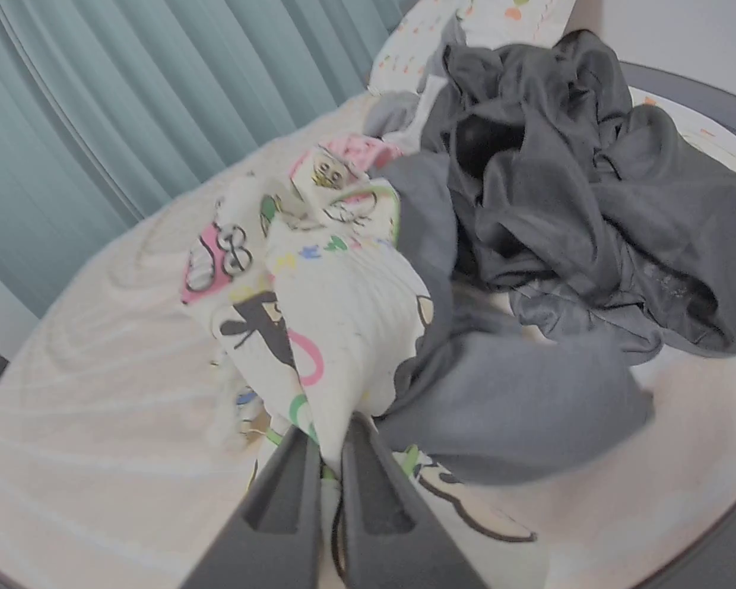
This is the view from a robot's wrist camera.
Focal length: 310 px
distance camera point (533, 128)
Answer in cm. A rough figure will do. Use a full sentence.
In camera coordinates, point (533, 128) has a depth of 13 cm.
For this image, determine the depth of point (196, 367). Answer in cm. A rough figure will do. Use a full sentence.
Point (196, 367) has a depth from the camera of 29 cm.
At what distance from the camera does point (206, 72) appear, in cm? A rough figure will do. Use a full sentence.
The depth at point (206, 72) is 98 cm.
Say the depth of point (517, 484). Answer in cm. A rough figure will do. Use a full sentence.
The estimated depth of point (517, 484) from the camera is 13 cm.
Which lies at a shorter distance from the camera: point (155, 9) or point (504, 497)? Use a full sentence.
Looking at point (155, 9) and point (504, 497), what sits nearer the lens is point (504, 497).
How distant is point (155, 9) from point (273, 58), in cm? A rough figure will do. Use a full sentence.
Point (273, 58) and point (155, 9) sit about 58 cm from each other.
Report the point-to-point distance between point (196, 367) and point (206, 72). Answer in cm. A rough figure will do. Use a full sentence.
The distance of point (196, 367) from point (206, 72) is about 133 cm.
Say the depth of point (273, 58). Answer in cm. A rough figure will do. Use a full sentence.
The z-distance from the camera to point (273, 58) is 101 cm.
